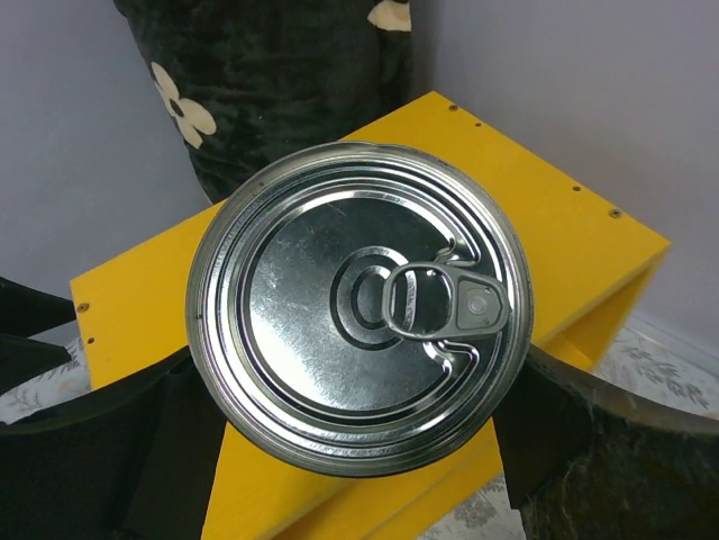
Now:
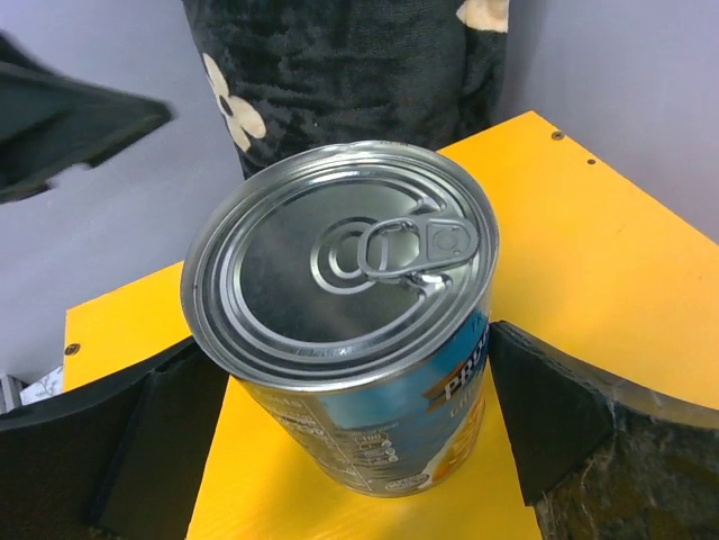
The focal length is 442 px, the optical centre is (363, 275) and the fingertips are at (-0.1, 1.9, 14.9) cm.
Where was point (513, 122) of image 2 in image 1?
[420, 100]
